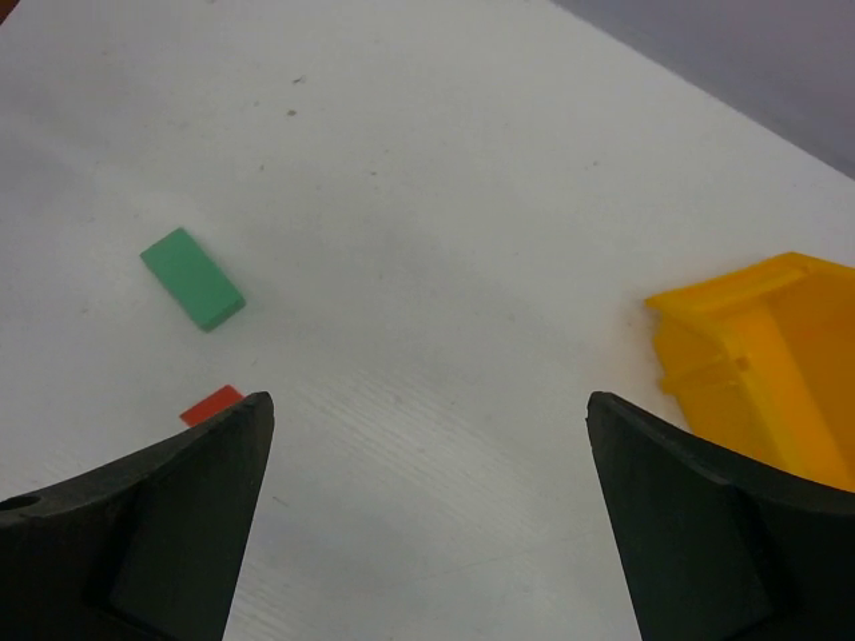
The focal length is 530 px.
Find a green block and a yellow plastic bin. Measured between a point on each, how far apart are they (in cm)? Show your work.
Green block: pixel (177, 259), depth ≈ 30.1 cm
Yellow plastic bin: pixel (755, 341), depth ≈ 36.6 cm
Offset across the image ≈ 37.7 cm
Depth offset = 36.6 − 30.1 = 6.5 cm
Total distance = √(offset across the image² + depth offset²) = √(37.7² + 6.5²) = 38.3 cm
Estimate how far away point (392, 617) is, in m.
0.282
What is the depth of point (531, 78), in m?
0.385
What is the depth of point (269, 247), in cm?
32.5
